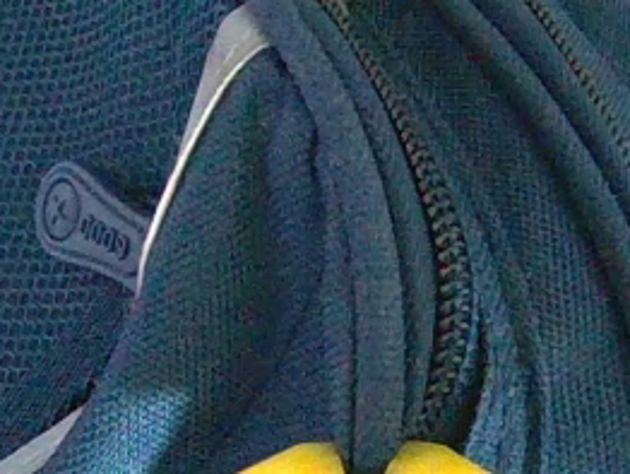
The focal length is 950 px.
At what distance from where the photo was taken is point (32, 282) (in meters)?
0.148

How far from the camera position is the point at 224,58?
124 mm

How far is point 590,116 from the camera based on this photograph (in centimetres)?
12.6

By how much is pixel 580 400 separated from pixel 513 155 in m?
0.033

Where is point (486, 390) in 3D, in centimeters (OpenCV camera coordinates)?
(1.8, 1.6, 10.0)

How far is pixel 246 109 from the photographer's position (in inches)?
4.67

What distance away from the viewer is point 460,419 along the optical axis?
3.87 inches

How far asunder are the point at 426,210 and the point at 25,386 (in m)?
0.073

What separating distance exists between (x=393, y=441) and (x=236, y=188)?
4.2 centimetres

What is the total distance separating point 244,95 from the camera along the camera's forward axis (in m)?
0.118

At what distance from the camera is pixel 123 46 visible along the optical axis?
14.4 cm

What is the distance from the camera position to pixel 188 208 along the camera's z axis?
0.119 meters

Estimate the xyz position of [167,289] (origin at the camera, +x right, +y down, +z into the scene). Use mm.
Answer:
(-18, 6, 117)

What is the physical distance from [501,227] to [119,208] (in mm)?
55

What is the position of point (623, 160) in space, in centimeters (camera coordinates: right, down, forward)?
(4.1, -1.0, 12.4)

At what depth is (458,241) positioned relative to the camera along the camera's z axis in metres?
0.103

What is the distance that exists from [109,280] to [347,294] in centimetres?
5.7

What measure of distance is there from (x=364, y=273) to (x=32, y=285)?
7.2 centimetres
